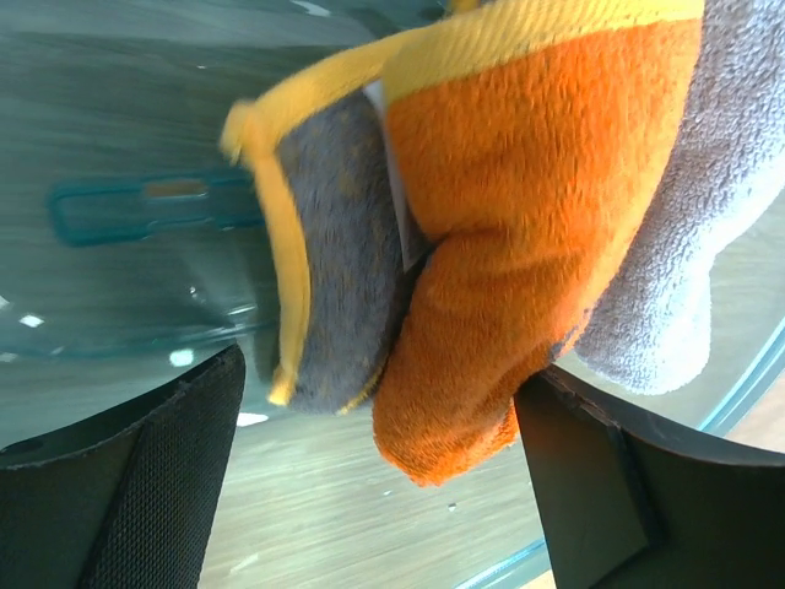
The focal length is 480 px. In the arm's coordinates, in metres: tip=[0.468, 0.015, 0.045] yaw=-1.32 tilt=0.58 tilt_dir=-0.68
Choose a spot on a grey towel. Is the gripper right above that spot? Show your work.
Grey towel: at (644, 340)
Going straight down, the gripper lands at: (382, 356)
Error right in the image: about 0.078 m
Error up in the image: about 0.001 m
Image right, in the arm's axes = (cos(yaw), sin(yaw)) = (cos(-1.32), sin(-1.32)) = (0.248, -0.969)
Image up, in the arm's axes = (-sin(yaw), cos(yaw)) = (0.969, 0.248)
Move = error right * image right + error up * image up = 0.078 * (0.248, -0.969) + 0.001 * (0.969, 0.248) = (0.020, -0.075) m
Target = tip + move = (0.468, 0.015) + (0.020, -0.075) = (0.488, -0.060) m
Distance to move = sqrt(0.020^2 + (-0.075)^2) = 0.078 m
Lined up (within 0.02 m)? 0.078 >= 0.02, so no
